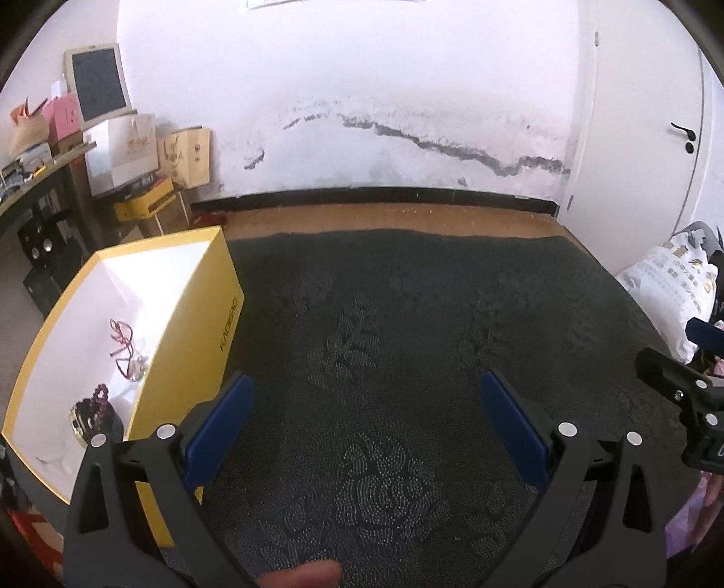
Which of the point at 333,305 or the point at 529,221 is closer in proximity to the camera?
the point at 333,305

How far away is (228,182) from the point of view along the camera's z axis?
1464 mm

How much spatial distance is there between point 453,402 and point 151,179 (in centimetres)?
153.3

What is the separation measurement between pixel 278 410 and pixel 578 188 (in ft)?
6.459

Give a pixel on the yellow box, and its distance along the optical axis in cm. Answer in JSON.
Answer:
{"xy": [195, 343], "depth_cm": 20.7}

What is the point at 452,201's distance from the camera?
62.88 inches

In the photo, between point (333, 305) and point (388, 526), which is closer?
point (388, 526)

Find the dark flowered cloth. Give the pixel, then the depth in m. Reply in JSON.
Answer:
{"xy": [407, 343], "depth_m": 0.297}

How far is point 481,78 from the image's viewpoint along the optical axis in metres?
1.082

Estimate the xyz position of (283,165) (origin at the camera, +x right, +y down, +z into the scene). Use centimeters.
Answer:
(-46.0, -73.2, 143.1)

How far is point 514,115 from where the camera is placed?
3.964ft

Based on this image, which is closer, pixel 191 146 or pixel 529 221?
pixel 191 146

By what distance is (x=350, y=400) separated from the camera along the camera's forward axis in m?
0.246

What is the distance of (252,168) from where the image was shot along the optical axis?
55.94 inches

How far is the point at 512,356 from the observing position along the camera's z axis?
27.7 cm

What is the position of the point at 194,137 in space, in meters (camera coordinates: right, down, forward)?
(-0.919, -0.849, 1.133)

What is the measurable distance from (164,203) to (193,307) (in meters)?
1.288

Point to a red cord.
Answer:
[121, 337]

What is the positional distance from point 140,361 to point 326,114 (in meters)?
1.441

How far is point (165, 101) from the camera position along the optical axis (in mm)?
1028
